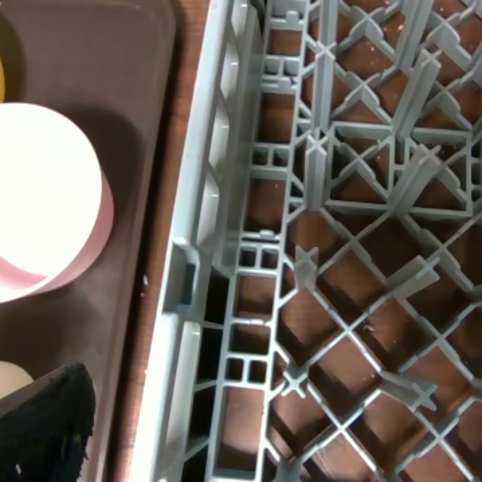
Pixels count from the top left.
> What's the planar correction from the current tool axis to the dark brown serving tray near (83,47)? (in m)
The in-plane displacement from the gripper axis to the dark brown serving tray near (83,47) amounts to 0.162 metres to the left and 0.067 metres up.
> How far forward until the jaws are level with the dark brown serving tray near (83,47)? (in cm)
Ignoring sideways offset, the dark brown serving tray near (83,47) is ahead of the fingertips along the approach axis by 27.9 centimetres.
